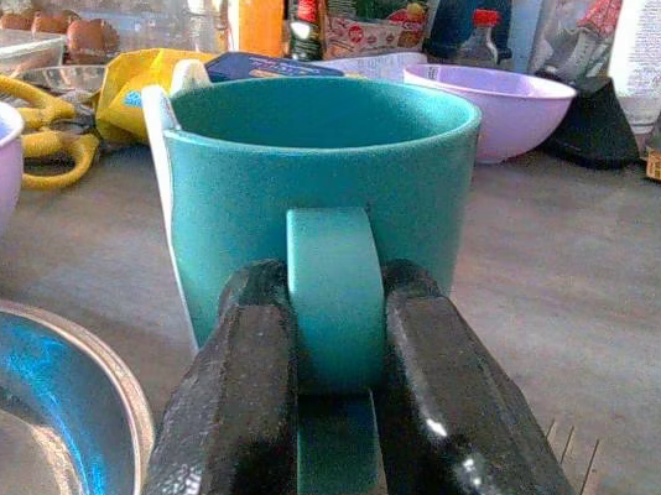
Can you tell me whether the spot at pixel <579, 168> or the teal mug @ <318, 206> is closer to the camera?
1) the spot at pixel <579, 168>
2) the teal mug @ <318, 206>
2) the teal mug @ <318, 206>
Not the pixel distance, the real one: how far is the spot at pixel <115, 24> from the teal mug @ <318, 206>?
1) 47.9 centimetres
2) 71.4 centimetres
2) 71.4 centimetres
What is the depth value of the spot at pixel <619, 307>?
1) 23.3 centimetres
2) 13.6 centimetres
1) 23.3 centimetres
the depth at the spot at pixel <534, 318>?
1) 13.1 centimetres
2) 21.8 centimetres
2) 21.8 centimetres
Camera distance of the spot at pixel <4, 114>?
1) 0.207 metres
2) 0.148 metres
1) 0.207 metres
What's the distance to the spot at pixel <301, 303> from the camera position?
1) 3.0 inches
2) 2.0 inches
1) 3.0 inches
